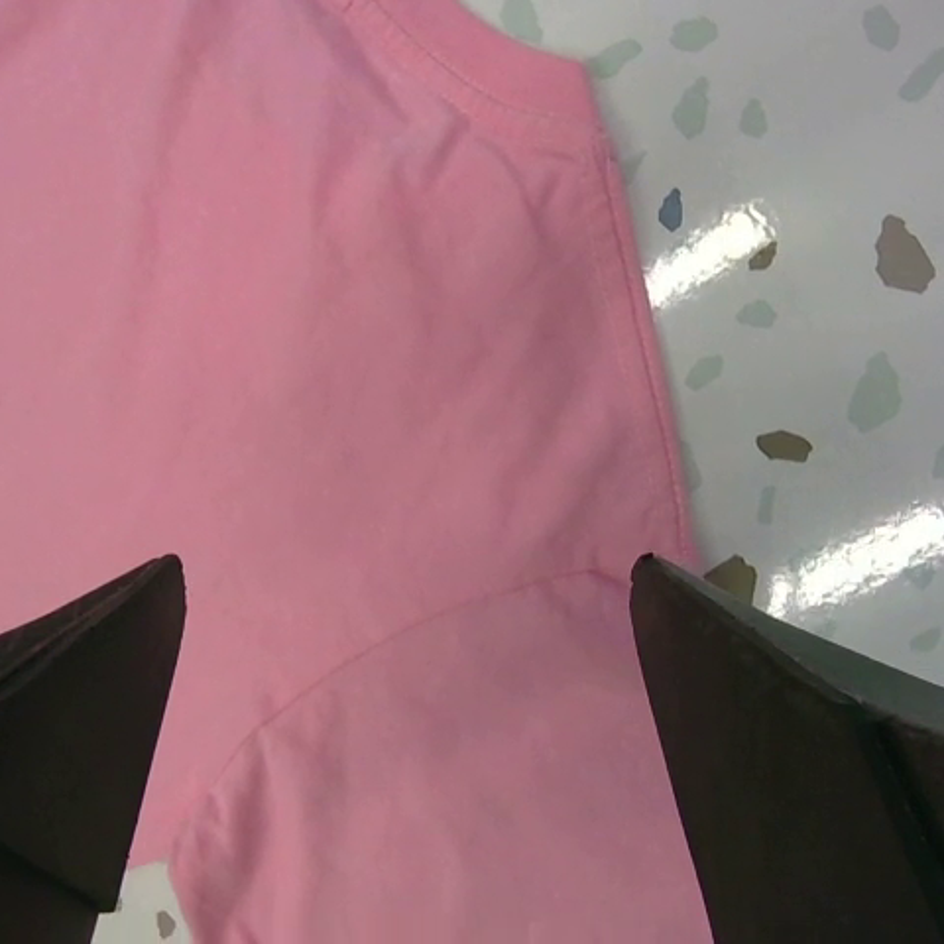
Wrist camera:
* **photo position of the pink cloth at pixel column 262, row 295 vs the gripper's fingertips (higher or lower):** higher
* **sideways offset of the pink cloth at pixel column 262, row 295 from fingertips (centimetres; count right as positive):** -4.9
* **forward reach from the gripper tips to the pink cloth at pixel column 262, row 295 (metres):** 0.132
